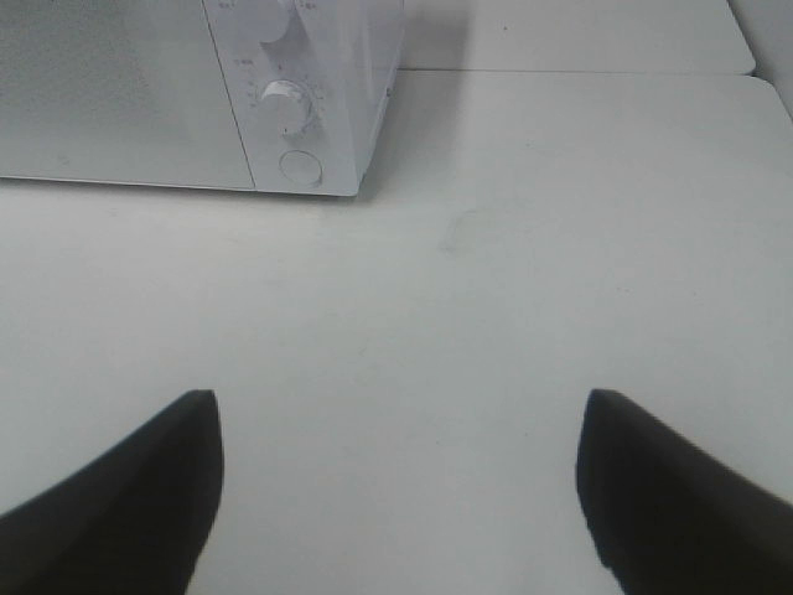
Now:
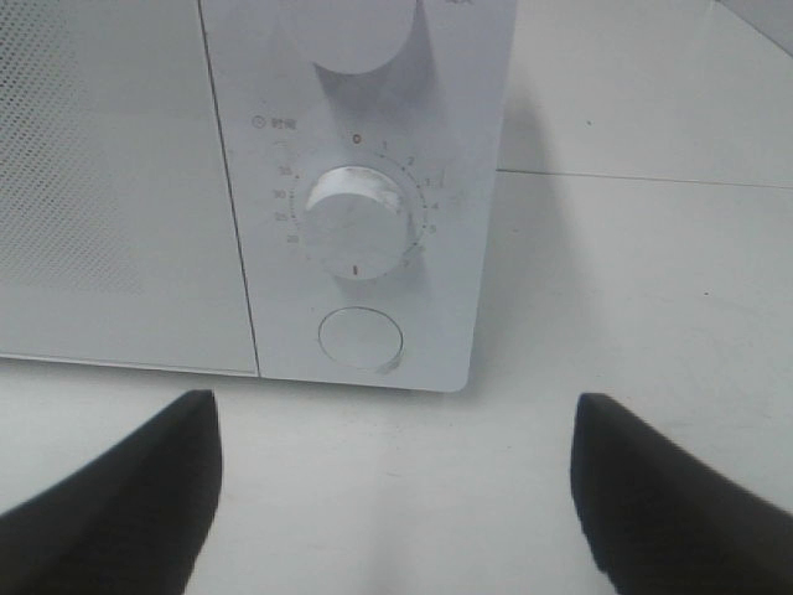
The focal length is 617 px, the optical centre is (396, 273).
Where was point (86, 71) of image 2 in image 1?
[159, 40]
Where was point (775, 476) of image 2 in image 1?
[513, 235]
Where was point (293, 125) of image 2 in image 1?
[251, 63]
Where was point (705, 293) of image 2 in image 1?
[529, 146]
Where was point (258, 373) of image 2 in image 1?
[255, 189]
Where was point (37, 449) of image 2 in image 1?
[151, 224]
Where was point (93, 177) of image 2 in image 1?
[166, 88]
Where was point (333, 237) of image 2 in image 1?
[273, 114]
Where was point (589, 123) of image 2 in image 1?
[507, 27]
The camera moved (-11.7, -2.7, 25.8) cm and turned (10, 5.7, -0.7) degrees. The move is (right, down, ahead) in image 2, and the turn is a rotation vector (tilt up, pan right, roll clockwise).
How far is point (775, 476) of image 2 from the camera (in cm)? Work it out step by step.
Match in image 1: (513, 235)
Lens distortion: small
With the camera's turn undone = (513, 235) rotated by (-10, -5.7, 0.7) degrees = (450, 344)
Disparity in x = 450 − 775 = -325 px
Pixels from centre = 450 − 396 = 54 px
Depth = (focal length × move right − pixels from centre × move ahead) / disparity = (617 × (-11.7) − 54 × 25.8) / (-325) = (-7218.9 − 1393.2) / (-325) = -8612.1 / (-325) = 26.5 cm
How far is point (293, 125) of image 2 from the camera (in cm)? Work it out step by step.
Match in image 1: (251, 63)
Lens distortion: small
With the camera's turn undone = (251, 63) rotated by (-10, -5.7, 0.7) degrees = (194, 171)
Disparity in x = 194 − 293 = -99 px
Pixels from centre = 194 − 396 = -202 px
Depth = (focal length × move right − pixels from centre × move ahead) / disparity = (617 × (-11.7) − (-202) × 25.8) / (-99) = (-7218.9 − (-5211.6)) / (-99) = -2007.3 / (-99) = 20.3 cm
